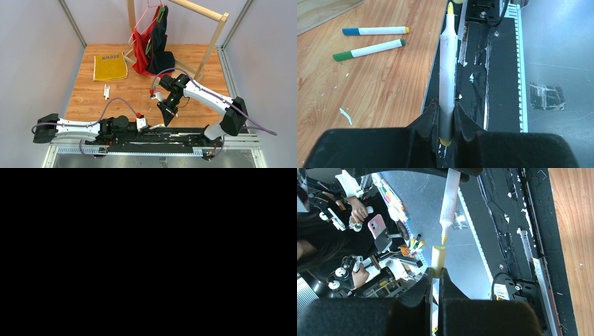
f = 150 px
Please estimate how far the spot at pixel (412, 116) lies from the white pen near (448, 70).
~5.8 inches
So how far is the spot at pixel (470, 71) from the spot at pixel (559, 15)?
It comes to 10.0 inches.
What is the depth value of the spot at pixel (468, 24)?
I'd say 12.2 inches.
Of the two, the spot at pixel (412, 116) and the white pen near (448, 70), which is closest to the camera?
The white pen near (448, 70) is closer to the camera.
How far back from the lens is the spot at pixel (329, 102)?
Estimated at 9.2 inches.
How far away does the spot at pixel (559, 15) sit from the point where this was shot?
Close to 13.0 inches.
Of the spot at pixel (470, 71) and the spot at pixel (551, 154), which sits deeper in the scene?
The spot at pixel (470, 71).
